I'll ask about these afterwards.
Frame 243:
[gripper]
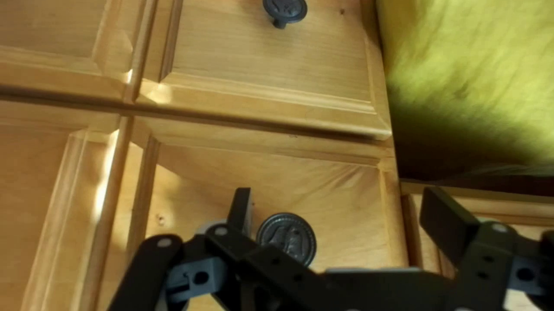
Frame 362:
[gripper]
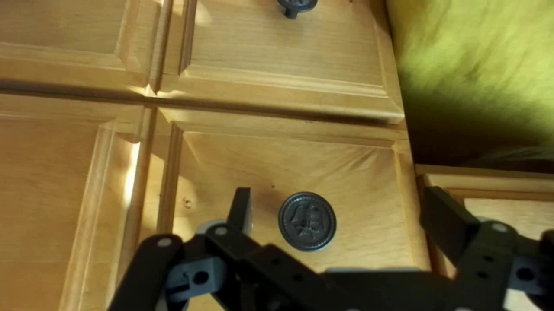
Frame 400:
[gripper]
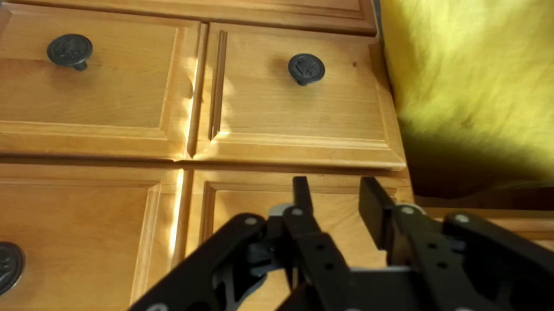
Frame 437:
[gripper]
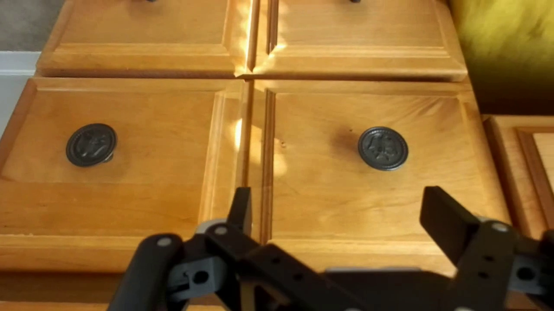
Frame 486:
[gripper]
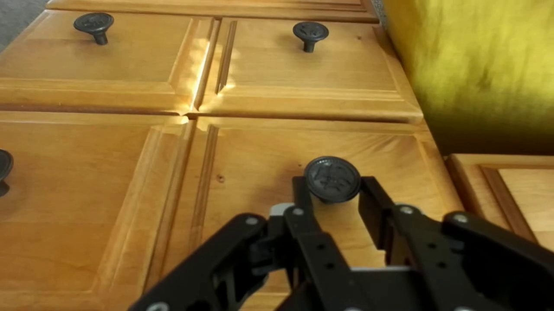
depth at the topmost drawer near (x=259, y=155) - 20 cm
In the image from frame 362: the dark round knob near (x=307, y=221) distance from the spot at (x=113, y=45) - 16 cm
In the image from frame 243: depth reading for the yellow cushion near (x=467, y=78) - 24 cm
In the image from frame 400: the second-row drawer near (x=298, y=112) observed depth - 26 cm
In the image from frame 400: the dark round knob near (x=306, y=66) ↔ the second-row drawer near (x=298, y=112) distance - 4 cm
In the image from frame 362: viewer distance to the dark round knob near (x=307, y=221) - 16 cm
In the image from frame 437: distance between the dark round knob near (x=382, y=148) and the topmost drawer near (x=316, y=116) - 6 cm
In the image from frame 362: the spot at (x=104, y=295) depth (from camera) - 16 cm
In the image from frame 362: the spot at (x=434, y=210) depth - 15 cm
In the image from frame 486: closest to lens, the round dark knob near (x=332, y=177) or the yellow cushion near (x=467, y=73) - The round dark knob
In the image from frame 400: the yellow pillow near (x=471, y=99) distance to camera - 26 cm
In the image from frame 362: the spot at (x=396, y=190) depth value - 20 cm
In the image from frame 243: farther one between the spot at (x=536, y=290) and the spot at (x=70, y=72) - The spot at (x=70, y=72)
